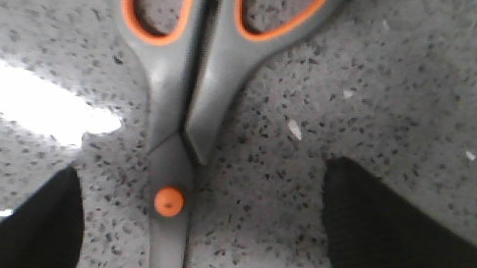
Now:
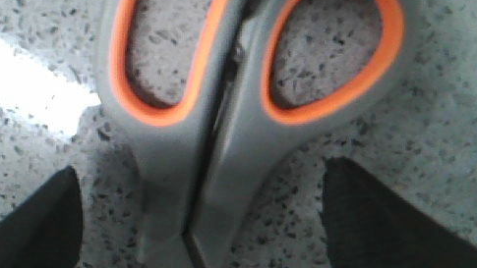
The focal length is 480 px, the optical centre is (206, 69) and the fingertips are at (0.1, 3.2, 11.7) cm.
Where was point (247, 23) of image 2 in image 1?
out of view
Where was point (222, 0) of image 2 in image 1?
out of view
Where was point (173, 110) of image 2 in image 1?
[169, 35]
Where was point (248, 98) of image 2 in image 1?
[225, 23]
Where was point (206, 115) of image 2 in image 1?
[194, 37]
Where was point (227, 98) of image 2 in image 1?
[210, 27]
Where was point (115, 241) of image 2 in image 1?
[127, 142]
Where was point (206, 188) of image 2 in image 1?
[196, 95]
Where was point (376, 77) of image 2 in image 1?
[321, 2]
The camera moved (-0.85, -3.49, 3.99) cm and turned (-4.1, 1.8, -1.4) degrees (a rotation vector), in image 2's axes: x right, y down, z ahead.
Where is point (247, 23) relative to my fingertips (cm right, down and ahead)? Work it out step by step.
In image 1: out of view, so can't triangulate
Depth ~ 12.2 cm
Right of the camera = (x - centre x) * depth / focal length = (247 - 206) * 12.2 / 480 = 1.0 cm
Down from the camera = (y - centre y) * depth / focal length = (23 - 69) * 12.2 / 480 = -1.2 cm
Offset = (right, down, depth) - fingertips = (1.0, -1.2, 12.2) - (0.1, 3.2, 11.7) = (0.9, -4.4, 0.5) cm
Between the fingers? no
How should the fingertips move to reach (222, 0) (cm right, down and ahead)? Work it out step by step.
In image 1: out of view, so can't triangulate
Depth ~ 11.9 cm
Right of the camera = (x - centre x) * depth / focal length = (222 - 206) * 11.9 / 480 = 0.4 cm
Down from the camera = (y - centre y) * depth / focal length = (0 - 69) * 11.9 / 480 = -1.7 cm
Offset = (right, down, depth) - fingertips = (0.4, -1.7, 11.9) - (0.1, 3.2, 11.7) = (0.3, -4.9, 0.2) cm
Between the fingers? no
